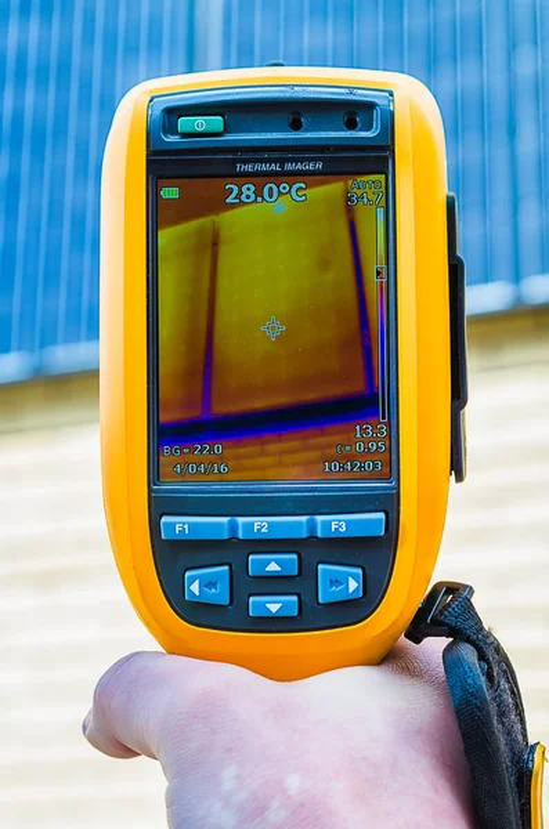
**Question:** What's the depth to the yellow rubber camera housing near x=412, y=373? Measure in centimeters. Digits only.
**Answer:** 38.6

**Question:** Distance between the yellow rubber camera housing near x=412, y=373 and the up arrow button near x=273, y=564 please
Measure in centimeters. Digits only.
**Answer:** 5.8

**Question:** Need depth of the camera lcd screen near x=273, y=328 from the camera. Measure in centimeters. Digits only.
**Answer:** 39.5

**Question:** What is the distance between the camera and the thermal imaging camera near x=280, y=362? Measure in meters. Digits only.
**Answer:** 0.394

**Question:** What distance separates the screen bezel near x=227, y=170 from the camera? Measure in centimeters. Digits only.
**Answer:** 40.4

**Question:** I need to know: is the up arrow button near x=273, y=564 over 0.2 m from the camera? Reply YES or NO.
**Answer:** YES

